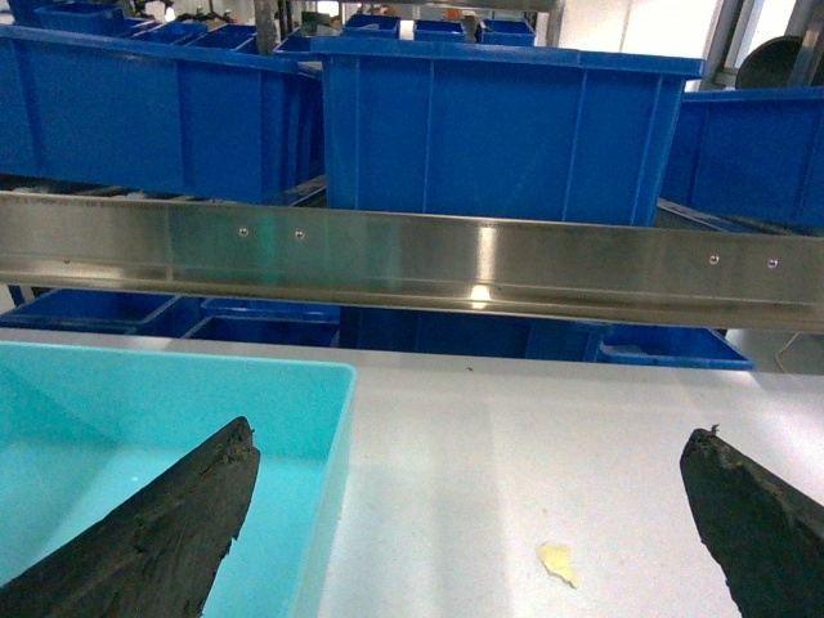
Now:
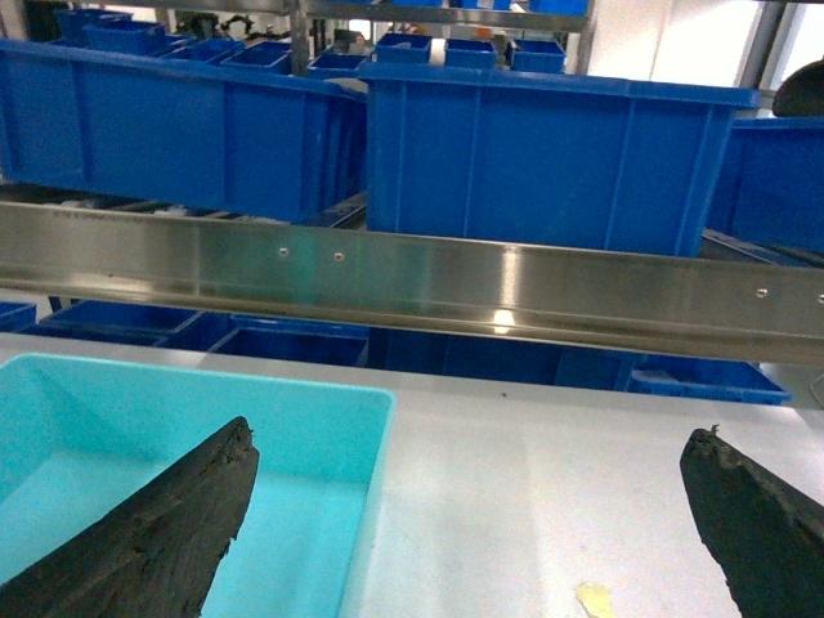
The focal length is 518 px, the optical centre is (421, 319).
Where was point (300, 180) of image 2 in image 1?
[261, 161]
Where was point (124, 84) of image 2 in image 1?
[72, 64]
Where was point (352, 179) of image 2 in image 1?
[316, 160]
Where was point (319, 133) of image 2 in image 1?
[278, 112]
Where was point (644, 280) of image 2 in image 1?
[601, 250]
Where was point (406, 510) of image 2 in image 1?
[372, 482]
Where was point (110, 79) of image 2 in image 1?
[56, 58]
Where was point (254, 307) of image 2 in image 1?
[216, 289]
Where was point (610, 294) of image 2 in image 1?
[570, 265]
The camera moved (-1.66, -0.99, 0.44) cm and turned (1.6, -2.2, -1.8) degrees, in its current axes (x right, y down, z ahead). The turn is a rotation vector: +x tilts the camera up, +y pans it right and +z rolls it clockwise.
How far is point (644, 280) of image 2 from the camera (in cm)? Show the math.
Match in image 1: (601, 250)
Lens distortion: small
With the camera's turn undone = (601, 250) rotated by (-1.6, 2.2, 1.8) degrees = (625, 270)
Disparity in x = 625 - 644 = -19 px
Pixels from centre = 625 - 421 = 204 px
Depth = (focal length × move right - pixels from centre × move ahead) / disparity = (518 × (-1.66) - 204 × 0.44) / (-19) = (-859.88 - 89.76) / (-19) = -949.64 / (-19) = 50.0 cm
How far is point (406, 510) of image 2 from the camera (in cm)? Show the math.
Match in image 1: (372, 482)
Lens distortion: small
With the camera's turn undone = (372, 482) rotated by (-1.6, 2.2, 1.8) degrees = (386, 496)
Disparity in x = 386 - 406 = -20 px
Pixels from centre = 386 - 421 = -35 px
Depth = (focal length × move right - pixels from centre × move ahead) / disparity = (518 × (-1.66) - (-35) × 0.44) / (-20) = (-859.88 - (-15.4)) / (-20) = -844.48 / (-20) = 42.2 cm
